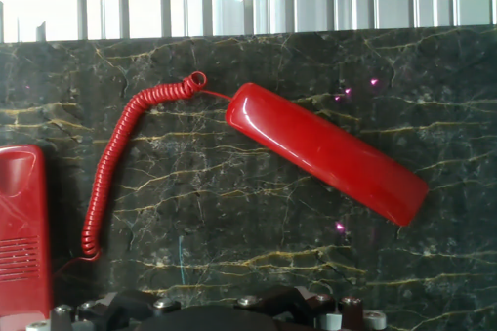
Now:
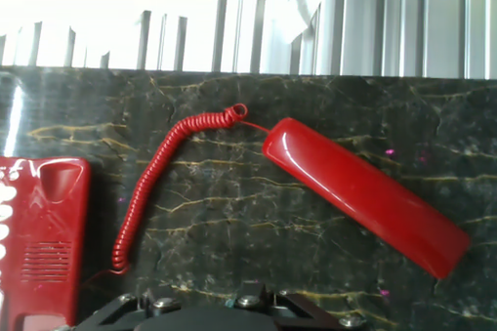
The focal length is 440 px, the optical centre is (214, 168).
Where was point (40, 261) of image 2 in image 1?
[6, 260]
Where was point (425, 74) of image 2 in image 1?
[377, 25]
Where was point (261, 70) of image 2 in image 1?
[214, 32]
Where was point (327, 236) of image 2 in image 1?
[295, 197]
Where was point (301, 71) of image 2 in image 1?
[256, 30]
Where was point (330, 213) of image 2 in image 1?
[296, 174]
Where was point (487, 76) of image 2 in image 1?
[436, 23]
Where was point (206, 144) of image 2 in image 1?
[166, 116]
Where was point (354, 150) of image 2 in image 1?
[315, 110]
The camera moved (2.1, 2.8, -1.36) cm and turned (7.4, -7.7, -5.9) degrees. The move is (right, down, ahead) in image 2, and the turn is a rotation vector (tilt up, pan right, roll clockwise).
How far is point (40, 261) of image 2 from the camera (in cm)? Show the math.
Same point in image 1: (6, 260)
Lens distortion: small
With the camera's turn undone = (6, 260) rotated by (-7.4, 7.7, 5.9) degrees = (58, 296)
Shift in y = 296 - 261 = 35 px
Pixels from centre = 296 - 168 = 128 px
Depth = (focal length * move down - pixels from centre * move ahead) / shift = (440 * 2.8 - 128 * (-1.36)) / 35 = (1232 - (-174.08)) / 35 = 1406.08 / 35 = 40.2 cm
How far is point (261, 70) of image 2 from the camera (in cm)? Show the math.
Same point in image 1: (214, 32)
Lens distortion: small
With the camera's turn undone = (214, 32) rotated by (-7.4, 7.7, 5.9) degrees = (283, 95)
Shift in y = 95 - 70 = 25 px
Pixels from centre = 95 - 168 = -73 px
Depth = (focal length * move down - pixels from centre * move ahead) / shift = (440 * 2.8 - (-73) * (-1.36)) / 25 = (1232 - 99.28) / 25 = 1132.72 / 25 = 45.3 cm
